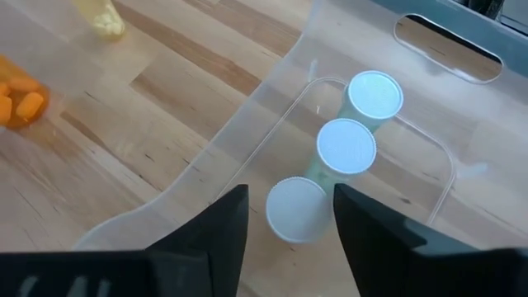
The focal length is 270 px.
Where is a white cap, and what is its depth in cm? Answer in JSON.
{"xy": [298, 203], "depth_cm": 9.6}
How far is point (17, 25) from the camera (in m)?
0.212
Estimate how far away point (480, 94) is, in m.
0.208
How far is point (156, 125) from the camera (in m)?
0.187
